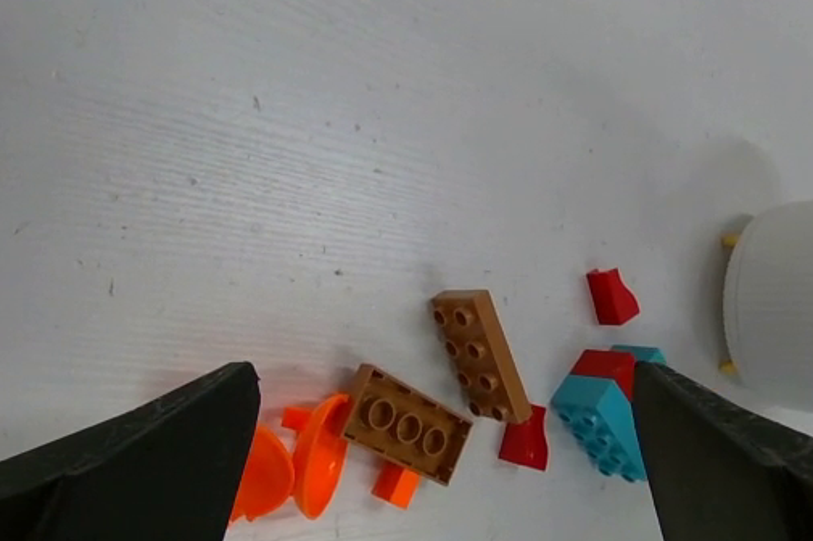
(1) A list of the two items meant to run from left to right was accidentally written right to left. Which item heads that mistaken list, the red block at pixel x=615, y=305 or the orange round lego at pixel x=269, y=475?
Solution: the red block
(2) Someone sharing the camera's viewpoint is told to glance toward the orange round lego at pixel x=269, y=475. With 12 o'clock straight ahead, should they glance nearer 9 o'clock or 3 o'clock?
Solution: 9 o'clock
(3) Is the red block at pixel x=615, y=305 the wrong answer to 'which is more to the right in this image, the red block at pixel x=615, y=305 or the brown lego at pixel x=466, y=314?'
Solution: no
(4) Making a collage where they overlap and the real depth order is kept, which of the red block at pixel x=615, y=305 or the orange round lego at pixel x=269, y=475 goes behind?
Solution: the red block
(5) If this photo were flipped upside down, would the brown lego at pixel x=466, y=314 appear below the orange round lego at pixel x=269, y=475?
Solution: yes
